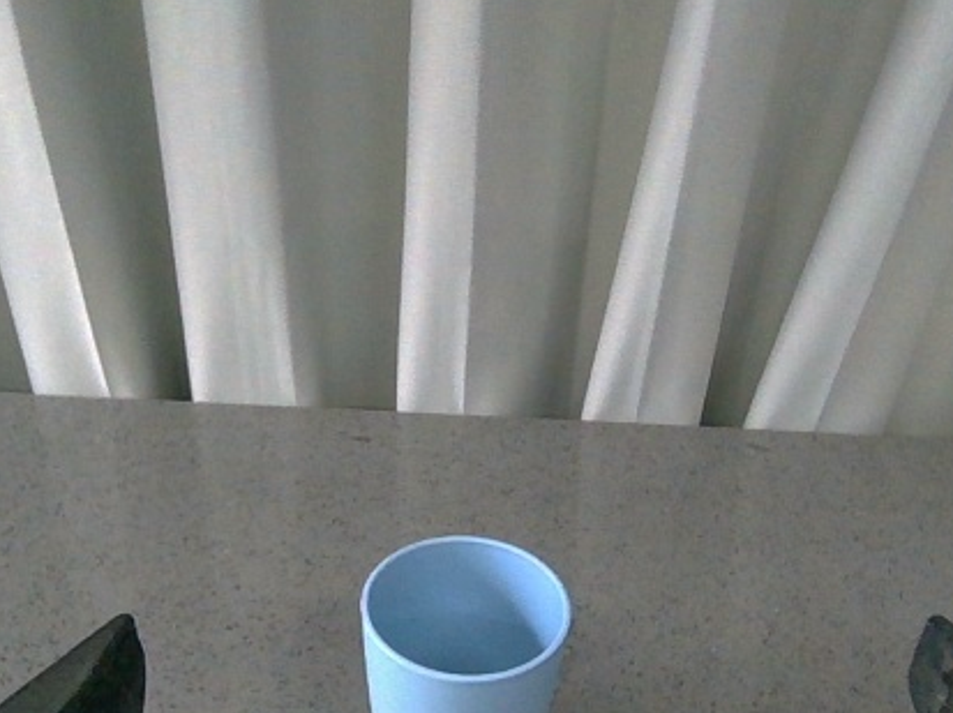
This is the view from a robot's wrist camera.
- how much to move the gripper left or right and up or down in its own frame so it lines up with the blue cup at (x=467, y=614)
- Right 0.6 centimeters, then down 18.4 centimeters
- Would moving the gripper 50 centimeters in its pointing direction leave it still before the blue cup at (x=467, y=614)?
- No
